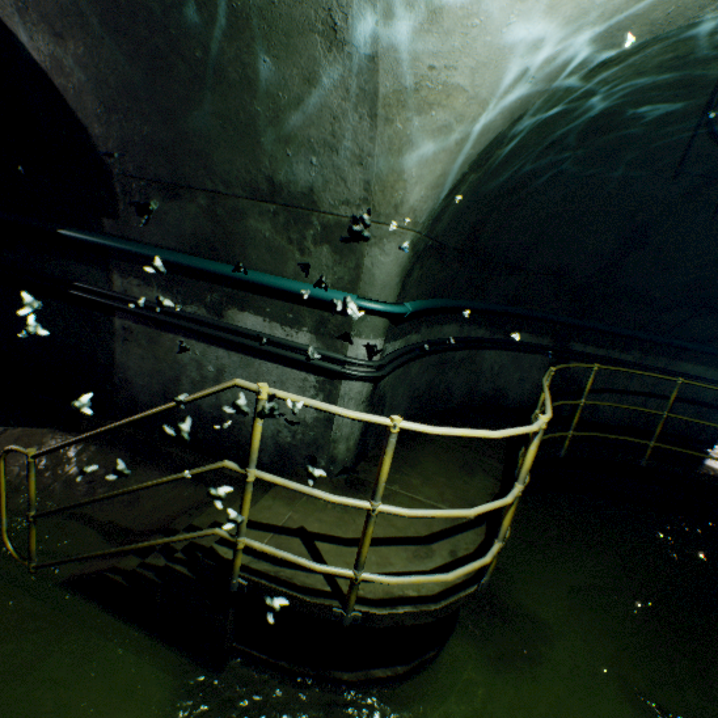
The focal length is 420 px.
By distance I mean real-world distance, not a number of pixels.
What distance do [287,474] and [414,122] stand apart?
2.91 m

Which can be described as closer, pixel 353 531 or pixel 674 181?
pixel 353 531

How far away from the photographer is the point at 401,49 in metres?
2.47

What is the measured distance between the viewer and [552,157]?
4413 mm

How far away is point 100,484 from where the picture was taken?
407cm

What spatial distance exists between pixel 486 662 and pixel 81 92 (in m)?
5.80

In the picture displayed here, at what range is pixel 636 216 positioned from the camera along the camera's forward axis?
595cm

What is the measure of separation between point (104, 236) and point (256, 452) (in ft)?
9.77

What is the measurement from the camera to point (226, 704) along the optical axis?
2674mm

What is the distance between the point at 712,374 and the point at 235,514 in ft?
28.3

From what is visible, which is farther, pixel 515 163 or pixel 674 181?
pixel 674 181

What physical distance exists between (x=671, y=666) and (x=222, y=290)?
522 cm

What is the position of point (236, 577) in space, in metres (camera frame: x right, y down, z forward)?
(-0.75, 1.33, 2.49)

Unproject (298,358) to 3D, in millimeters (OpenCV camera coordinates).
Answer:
(-526, 0, 3560)

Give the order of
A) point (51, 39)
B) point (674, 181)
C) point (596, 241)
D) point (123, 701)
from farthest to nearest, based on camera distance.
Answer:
point (596, 241) → point (674, 181) → point (51, 39) → point (123, 701)

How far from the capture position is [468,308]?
18.3 feet

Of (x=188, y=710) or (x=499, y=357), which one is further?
(x=499, y=357)

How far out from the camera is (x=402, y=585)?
8.98ft

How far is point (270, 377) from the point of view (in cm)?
382

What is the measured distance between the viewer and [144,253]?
3789mm

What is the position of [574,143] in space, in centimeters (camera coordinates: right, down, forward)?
(213, -213, 429)

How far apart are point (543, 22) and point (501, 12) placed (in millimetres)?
260

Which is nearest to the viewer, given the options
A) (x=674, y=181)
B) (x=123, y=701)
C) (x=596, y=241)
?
(x=123, y=701)
